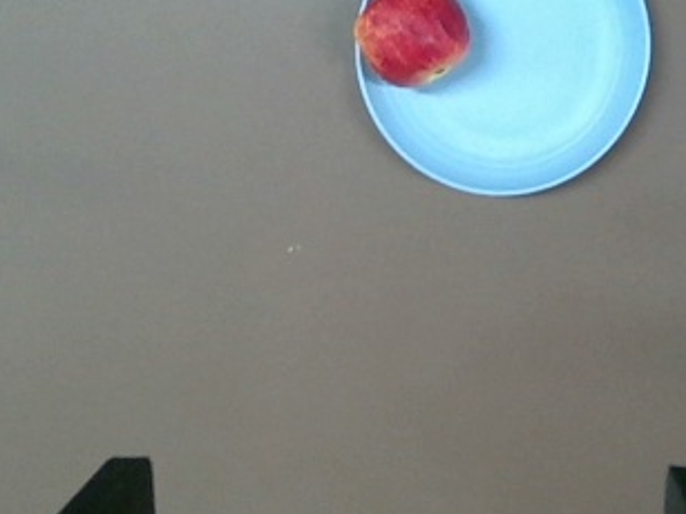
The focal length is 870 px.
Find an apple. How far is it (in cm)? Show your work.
Location: (412, 27)
Opposite edges: (367, 63), (458, 3)
Apparent span = √((458 − 367)² + (63 − 3)²) = 109 px
Real span ≈ 7.0 cm
Depth = focal length × real span / apparent span = 870 × 7.0 / 109 = 55.9 cm
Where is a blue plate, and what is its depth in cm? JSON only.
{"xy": [553, 68], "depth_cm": 60.2}
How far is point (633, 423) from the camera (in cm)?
64.0
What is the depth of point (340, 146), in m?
0.63
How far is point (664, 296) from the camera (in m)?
0.62
